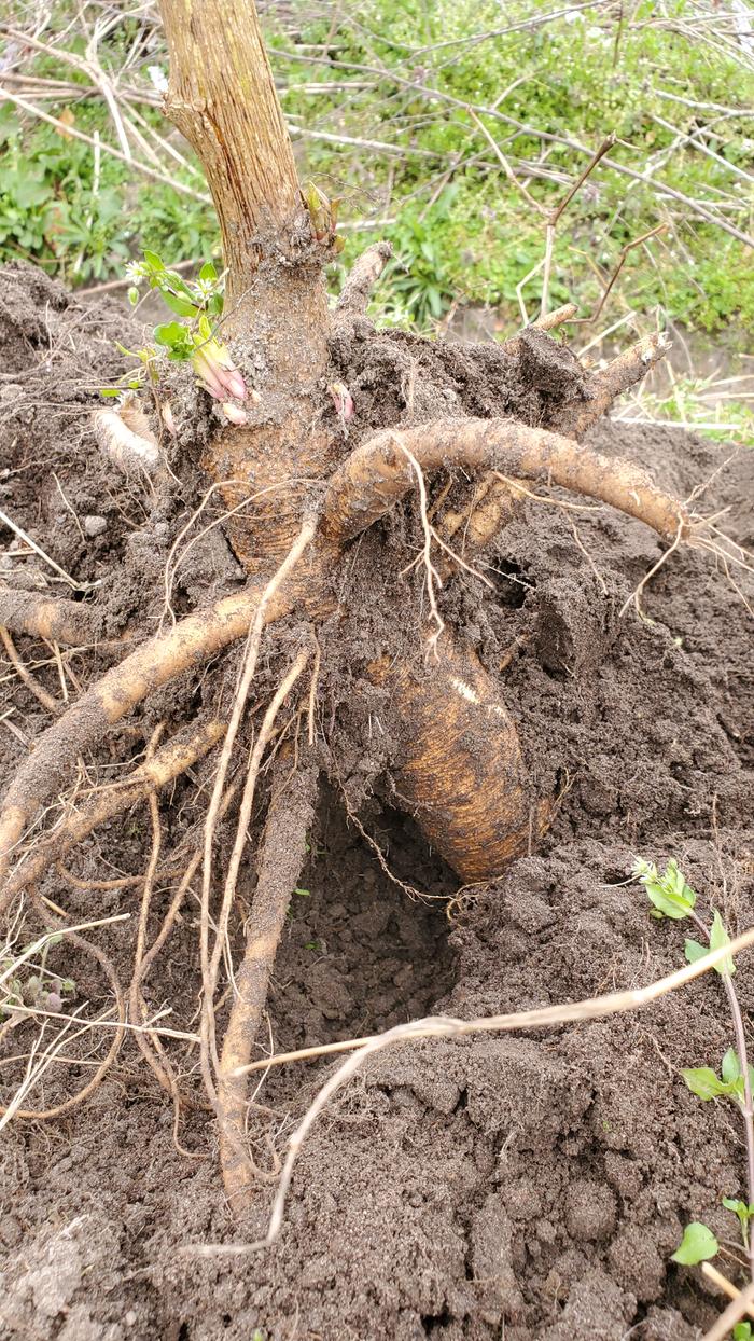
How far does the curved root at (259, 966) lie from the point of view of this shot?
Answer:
The curved root at (259, 966) sits about 68.0 centimeters away.
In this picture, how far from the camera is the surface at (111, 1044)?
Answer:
72.7 centimeters, roughly.
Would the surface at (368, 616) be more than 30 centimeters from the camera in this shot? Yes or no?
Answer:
Yes.
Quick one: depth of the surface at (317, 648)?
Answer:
About 71.8 centimeters.
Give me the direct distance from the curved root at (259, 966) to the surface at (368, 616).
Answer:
About 21.6 centimeters.
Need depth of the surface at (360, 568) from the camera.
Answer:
The depth is 72.8 centimeters.
